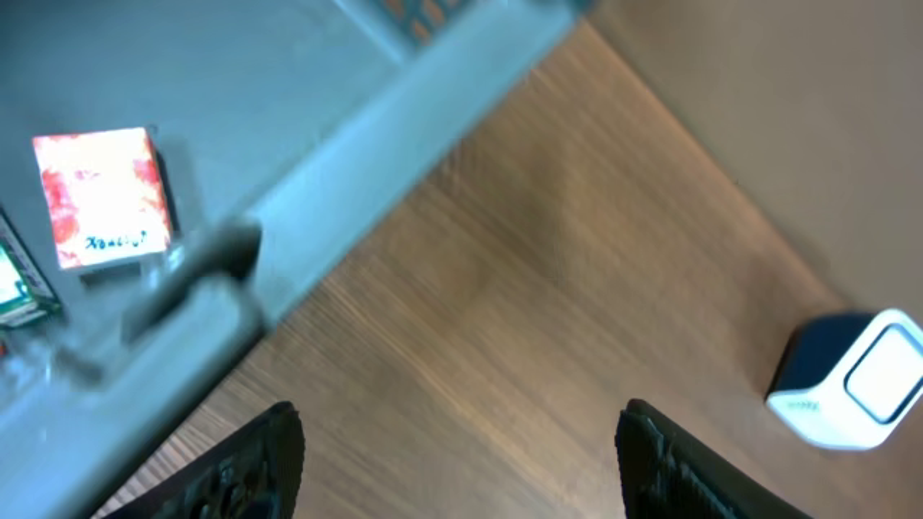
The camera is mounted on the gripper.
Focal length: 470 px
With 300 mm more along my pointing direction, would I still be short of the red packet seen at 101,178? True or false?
false
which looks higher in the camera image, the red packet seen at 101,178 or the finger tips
the red packet seen at 101,178
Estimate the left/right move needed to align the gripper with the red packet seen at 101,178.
left: 21.1 cm
